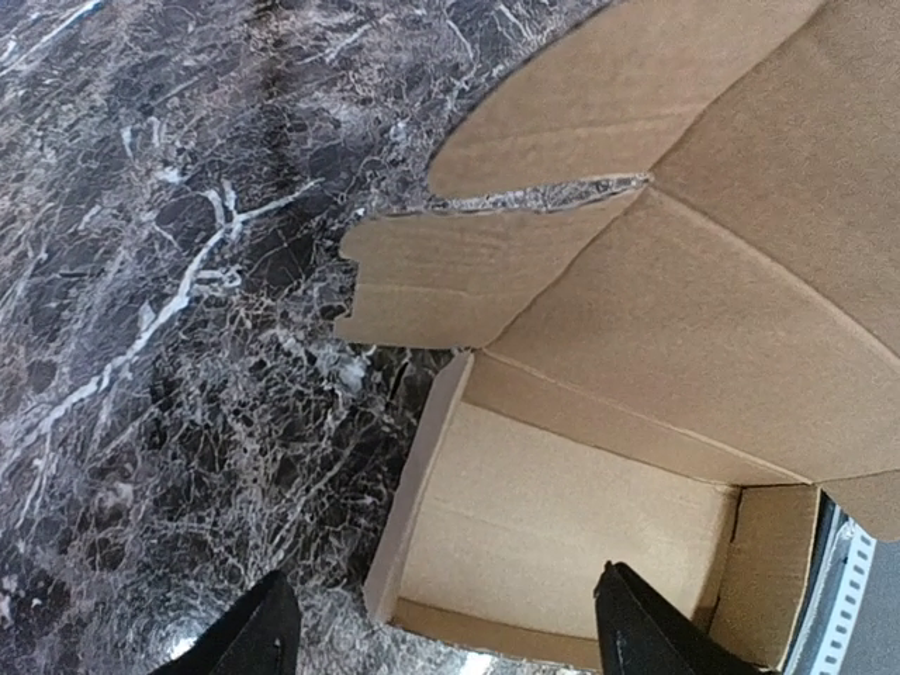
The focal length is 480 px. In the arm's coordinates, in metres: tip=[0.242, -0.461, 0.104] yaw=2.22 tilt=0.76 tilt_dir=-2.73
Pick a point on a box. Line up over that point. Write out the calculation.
Box: pixel (679, 371)
Spot straight below the gripper: (396, 549)
Gap right in the picture ≈ 0.067 m
Gap up in the picture ≈ 0.051 m
Picture right, in the arm's axes = (cos(yaw), sin(yaw)) = (cos(2.22), sin(2.22)) = (-0.605, 0.797)
Picture up, in the arm's axes = (-sin(yaw), cos(yaw)) = (-0.797, -0.605)
Move = gap right * picture right + gap up * picture up = 0.067 * (-0.605, 0.797) + 0.051 * (-0.797, -0.605) = (-0.081, 0.023) m
New position = tip + move = (0.242, -0.461) + (-0.081, 0.023) = (0.161, -0.438) m
Length of the move = sqrt((-0.081)^2 + 0.023^2) = 0.084 m
Lined up before moving (within 0.02 m)? 0.084 >= 0.02, so no
